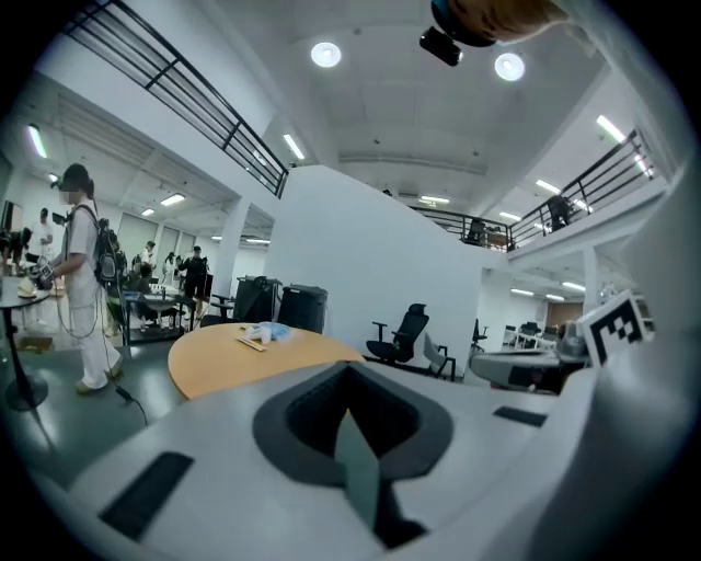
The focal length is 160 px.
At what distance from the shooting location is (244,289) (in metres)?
2.066

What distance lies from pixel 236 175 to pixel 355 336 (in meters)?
3.153

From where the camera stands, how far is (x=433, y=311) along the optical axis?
2.396 meters

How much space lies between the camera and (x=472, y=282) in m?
2.327

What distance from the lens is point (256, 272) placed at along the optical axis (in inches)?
206.14

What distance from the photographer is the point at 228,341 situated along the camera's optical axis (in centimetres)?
71.3

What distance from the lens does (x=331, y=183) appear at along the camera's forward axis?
290.4 cm

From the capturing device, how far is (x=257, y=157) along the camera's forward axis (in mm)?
2554

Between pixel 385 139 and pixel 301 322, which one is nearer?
pixel 301 322

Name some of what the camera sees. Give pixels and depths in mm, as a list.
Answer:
- table (225,356): 570 mm

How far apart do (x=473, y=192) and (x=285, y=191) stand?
7.087 metres

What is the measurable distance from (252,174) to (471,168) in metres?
6.799

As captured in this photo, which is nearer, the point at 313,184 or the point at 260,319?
the point at 260,319

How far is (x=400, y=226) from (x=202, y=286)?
3.935m

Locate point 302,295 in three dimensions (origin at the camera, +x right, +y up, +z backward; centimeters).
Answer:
(-60.2, -19.1, -204.5)

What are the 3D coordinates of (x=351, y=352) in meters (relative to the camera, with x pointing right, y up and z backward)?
(0.005, -0.464, -1.012)

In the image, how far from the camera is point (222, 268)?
2.143m

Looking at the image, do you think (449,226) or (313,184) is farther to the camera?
(449,226)
